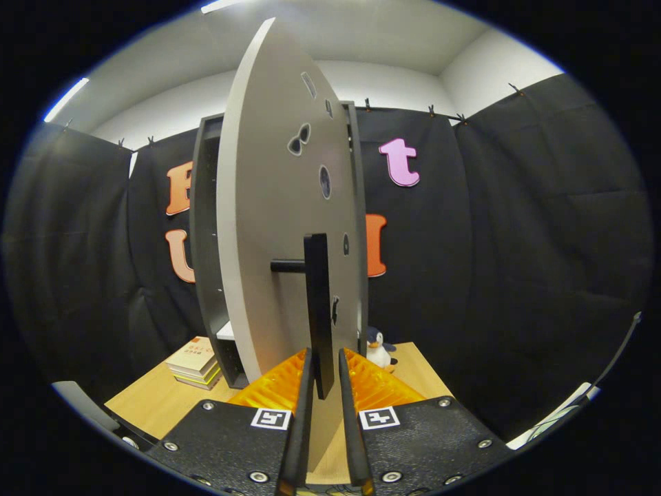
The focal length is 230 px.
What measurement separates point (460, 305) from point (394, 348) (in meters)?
0.443

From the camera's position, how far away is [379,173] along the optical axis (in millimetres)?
938

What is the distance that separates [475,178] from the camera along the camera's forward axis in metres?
0.922

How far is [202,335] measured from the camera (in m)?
0.896

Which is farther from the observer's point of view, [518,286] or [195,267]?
[518,286]

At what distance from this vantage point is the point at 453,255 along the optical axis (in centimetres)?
93.6

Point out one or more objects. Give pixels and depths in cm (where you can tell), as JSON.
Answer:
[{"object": "dark vertical bar handle", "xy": [317, 303]}, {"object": "small penguin toy", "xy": [377, 348]}, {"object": "wooden table", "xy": [157, 402]}, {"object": "grey shoe cabinet", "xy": [205, 240], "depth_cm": 47.0}]

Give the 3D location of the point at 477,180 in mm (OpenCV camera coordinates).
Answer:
(740, -398, 917)

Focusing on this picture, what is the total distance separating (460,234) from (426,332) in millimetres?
560

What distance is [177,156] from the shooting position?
2.918ft

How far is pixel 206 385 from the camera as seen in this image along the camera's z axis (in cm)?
51.0

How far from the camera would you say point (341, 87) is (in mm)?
999

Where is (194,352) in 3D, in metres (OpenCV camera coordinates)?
(-0.484, 0.419, 0.611)

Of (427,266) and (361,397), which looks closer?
(361,397)

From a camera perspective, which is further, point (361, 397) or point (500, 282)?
point (500, 282)

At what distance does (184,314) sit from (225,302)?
1.966 ft

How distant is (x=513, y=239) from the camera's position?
0.781 meters

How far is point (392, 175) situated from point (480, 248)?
0.585m
